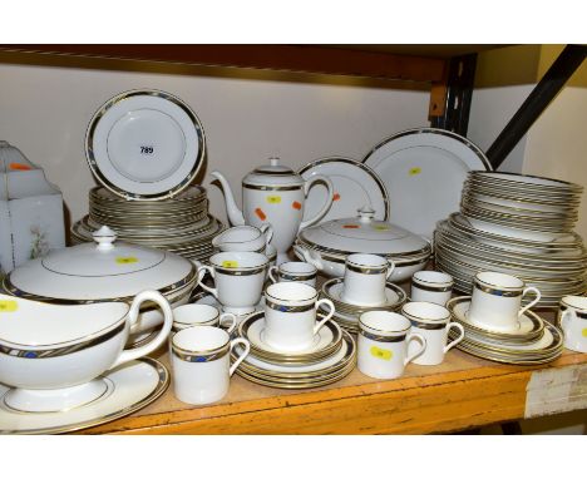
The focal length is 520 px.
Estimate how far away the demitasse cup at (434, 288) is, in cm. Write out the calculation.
Endpoints: (410, 288), (452, 288)
Actual size ≈ 7.3 cm
Apparent size = 452 - 410 = 42 px
Distance = focal length × actual size / apparent size = 520 × 7.3 / 42 = 90.4 cm
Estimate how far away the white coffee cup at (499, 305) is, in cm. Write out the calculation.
Endpoints: (472, 286), (540, 300)
Actual size ≈ 11.0 cm
Apparent size = √((540 - 472)² + (300 - 286)²) = 69 px
Distance = focal length × actual size / apparent size = 520 × 11.0 / 69 = 82.9 cm
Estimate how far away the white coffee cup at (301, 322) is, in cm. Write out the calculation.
Endpoints: (264, 312), (334, 312)
Actual size ≈ 10.2 cm
Apparent size = 334 - 264 = 70 px
Distance = focal length × actual size / apparent size = 520 × 10.2 / 70 = 75.8 cm
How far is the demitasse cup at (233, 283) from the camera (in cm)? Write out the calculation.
Endpoints: (197, 281), (266, 281)
Actual size ≈ 11.4 cm
Apparent size = 266 - 197 = 69 px
Distance = focal length × actual size / apparent size = 520 × 11.4 / 69 = 85.9 cm
